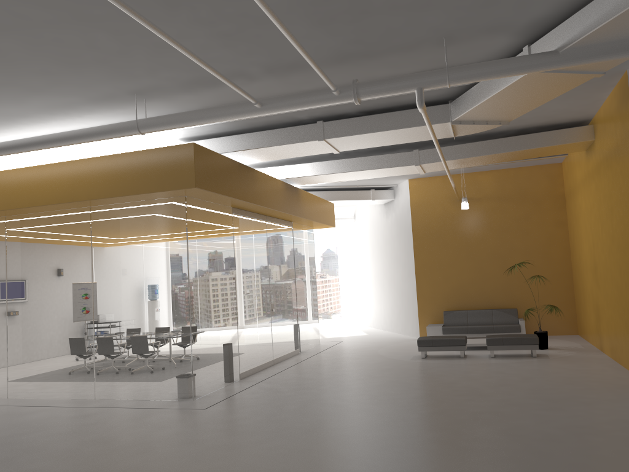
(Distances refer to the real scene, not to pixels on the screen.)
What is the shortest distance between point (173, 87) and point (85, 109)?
164cm

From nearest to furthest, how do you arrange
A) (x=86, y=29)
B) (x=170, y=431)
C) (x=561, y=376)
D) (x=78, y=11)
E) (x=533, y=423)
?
(x=78, y=11) → (x=86, y=29) → (x=533, y=423) → (x=170, y=431) → (x=561, y=376)

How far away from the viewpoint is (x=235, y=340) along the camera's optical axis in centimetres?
1022

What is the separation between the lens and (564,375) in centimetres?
896

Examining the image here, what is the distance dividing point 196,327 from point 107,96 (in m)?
3.80

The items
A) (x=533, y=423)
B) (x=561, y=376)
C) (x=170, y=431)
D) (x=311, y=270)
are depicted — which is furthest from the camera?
(x=311, y=270)

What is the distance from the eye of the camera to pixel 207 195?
29.4ft

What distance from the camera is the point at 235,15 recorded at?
18.0 feet

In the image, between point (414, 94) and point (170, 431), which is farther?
point (414, 94)

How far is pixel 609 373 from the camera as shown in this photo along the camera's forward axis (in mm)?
8903

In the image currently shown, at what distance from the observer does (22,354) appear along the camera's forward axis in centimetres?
970

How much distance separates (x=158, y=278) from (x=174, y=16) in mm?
4688

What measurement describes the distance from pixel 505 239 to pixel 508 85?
8.45 metres

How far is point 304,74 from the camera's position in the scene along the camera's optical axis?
7.18 m

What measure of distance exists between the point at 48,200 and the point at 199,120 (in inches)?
139

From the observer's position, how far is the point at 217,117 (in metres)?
7.18

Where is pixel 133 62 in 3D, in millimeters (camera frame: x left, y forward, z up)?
(2159, 6501, 2071)

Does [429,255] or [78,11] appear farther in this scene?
[429,255]

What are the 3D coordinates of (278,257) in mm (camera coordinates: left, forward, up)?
(838, 12704, -509)

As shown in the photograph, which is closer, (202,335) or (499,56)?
(499,56)

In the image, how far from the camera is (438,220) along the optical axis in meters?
15.2

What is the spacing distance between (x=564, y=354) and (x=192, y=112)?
871 centimetres

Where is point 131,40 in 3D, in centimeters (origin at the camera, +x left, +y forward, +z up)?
(199, 594, 213)
